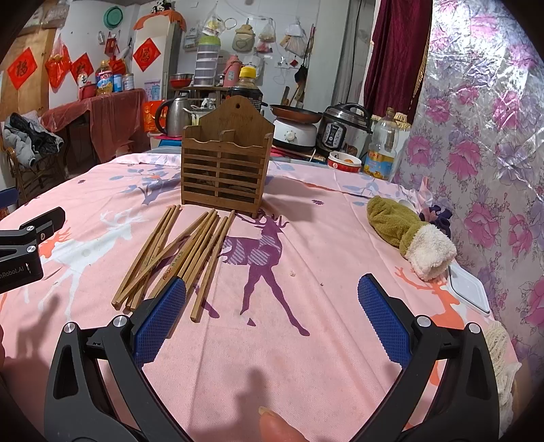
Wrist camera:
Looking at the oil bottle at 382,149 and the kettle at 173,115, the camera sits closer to the oil bottle.
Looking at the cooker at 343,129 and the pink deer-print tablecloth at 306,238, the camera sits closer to the pink deer-print tablecloth.
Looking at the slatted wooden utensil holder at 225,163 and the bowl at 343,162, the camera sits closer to the slatted wooden utensil holder.
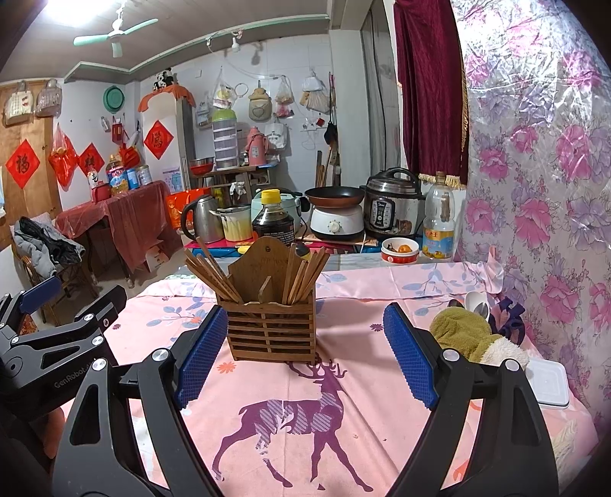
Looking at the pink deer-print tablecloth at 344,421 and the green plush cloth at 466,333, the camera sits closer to the pink deer-print tablecloth.
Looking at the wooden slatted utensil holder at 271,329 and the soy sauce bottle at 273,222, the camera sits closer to the wooden slatted utensil holder.
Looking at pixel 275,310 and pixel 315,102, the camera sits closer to pixel 275,310.
